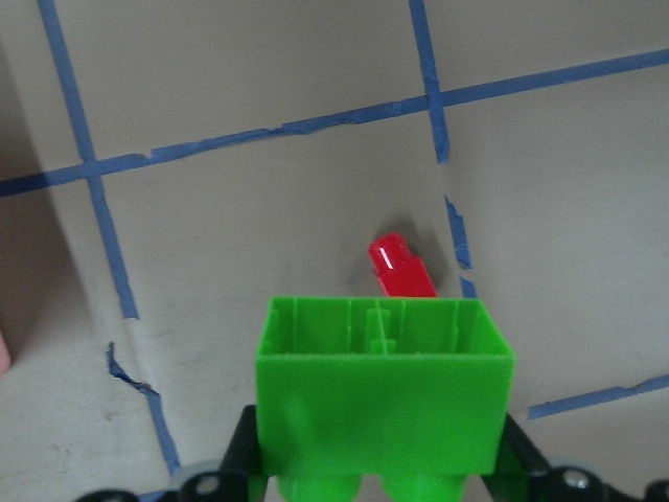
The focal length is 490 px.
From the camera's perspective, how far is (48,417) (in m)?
0.340

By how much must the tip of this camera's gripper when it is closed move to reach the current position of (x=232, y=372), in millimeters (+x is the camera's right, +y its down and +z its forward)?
(-86, 28, 185)

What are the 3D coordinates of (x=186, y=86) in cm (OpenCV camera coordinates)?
(-9.7, -10.8, 31.6)

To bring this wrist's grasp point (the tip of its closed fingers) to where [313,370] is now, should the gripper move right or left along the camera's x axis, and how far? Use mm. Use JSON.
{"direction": "left", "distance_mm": 18}

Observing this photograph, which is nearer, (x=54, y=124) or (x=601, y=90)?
(x=54, y=124)

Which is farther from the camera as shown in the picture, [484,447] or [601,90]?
[601,90]

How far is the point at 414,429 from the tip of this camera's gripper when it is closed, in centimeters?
3.9

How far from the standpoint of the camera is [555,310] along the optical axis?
14.00 inches

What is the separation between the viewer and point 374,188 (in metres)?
0.335

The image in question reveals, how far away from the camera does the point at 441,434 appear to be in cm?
12.6

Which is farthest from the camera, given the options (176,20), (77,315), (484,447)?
(77,315)

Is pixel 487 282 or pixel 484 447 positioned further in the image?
pixel 487 282

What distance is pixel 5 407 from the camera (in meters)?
0.336

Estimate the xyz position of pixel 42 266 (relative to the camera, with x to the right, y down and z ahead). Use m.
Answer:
(-0.197, 0.009, 0.325)

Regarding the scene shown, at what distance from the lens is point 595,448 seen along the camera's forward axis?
14.72 inches

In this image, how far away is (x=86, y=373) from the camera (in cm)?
33.7

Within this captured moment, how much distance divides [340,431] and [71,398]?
0.951 feet

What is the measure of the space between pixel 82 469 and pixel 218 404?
10.9cm

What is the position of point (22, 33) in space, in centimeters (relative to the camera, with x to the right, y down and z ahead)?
(-19.7, -13.8, 30.3)

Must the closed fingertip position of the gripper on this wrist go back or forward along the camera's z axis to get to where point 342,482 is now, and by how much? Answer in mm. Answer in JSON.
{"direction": "back", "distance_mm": 30}

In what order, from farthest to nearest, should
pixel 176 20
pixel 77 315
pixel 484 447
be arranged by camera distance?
pixel 77 315 > pixel 176 20 > pixel 484 447

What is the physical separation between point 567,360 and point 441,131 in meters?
0.194

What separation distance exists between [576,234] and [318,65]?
0.218 m

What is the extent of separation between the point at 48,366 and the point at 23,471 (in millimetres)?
81

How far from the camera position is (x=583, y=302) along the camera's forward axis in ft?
1.170

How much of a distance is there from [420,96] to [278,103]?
0.314 ft

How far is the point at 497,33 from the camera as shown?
0.325 meters
